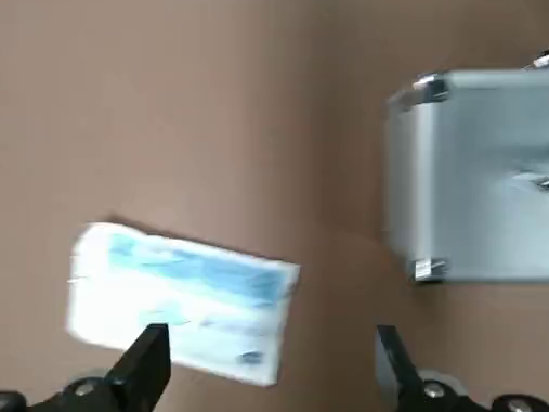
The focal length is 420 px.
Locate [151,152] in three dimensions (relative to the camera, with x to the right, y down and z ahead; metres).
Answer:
(-0.135, -0.059, 0.466)

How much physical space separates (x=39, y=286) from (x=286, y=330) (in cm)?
28.6

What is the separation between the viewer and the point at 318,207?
0.458 m

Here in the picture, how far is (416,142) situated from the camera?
0.347 meters

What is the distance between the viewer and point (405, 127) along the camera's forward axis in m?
0.369

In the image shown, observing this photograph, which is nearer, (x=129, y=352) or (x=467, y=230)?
(x=129, y=352)

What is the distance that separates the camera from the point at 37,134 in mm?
475

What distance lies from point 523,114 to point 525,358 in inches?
11.33

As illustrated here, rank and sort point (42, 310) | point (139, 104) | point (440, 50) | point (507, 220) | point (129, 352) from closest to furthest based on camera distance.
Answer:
point (129, 352), point (507, 220), point (440, 50), point (139, 104), point (42, 310)

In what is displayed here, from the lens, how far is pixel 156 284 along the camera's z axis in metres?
0.468

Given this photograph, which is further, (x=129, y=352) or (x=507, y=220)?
(x=507, y=220)

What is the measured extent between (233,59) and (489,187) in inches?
11.26

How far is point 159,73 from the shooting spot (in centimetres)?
45.7

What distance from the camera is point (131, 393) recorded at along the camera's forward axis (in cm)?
11.4

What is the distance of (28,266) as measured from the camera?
49.1 centimetres

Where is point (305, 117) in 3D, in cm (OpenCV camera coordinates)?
(3.4, -9.5, 44.9)

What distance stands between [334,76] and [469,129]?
0.534 feet

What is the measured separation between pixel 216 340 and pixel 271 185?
0.600 ft

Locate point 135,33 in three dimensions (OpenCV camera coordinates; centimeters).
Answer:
(-14.9, -18.6, 45.5)

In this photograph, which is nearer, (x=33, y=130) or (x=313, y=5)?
(x=313, y=5)

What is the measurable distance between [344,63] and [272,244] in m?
0.210

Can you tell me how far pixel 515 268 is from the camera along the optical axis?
344mm

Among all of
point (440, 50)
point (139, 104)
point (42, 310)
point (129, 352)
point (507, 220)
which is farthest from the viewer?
point (42, 310)
